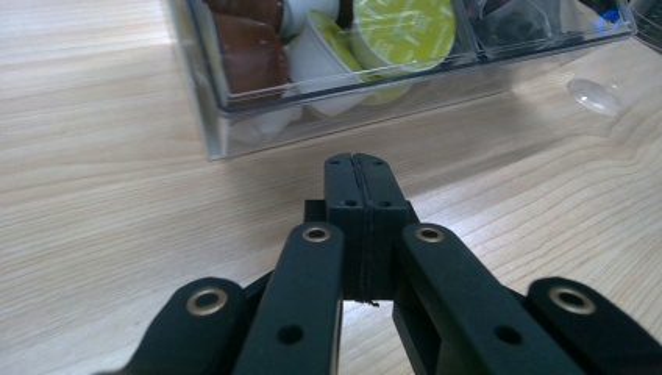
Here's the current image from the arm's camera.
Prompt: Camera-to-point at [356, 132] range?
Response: 23.7 centimeters

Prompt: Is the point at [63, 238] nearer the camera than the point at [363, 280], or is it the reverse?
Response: The point at [363, 280]

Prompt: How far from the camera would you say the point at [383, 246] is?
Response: 8.8 centimeters

